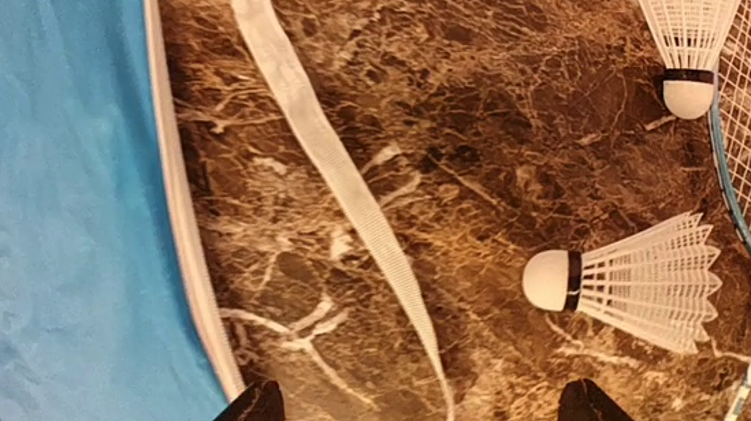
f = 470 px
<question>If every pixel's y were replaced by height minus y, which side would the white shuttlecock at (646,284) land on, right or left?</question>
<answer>Right.</answer>
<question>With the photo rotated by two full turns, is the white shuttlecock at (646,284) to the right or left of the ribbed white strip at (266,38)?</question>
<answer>Right.</answer>
